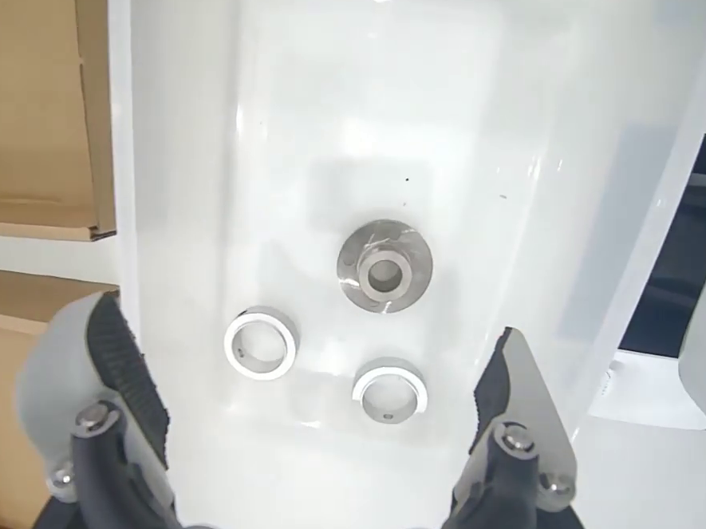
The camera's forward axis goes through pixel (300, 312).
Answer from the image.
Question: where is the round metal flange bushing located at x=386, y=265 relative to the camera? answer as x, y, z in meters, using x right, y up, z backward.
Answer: (0.044, 0.027, -0.216)

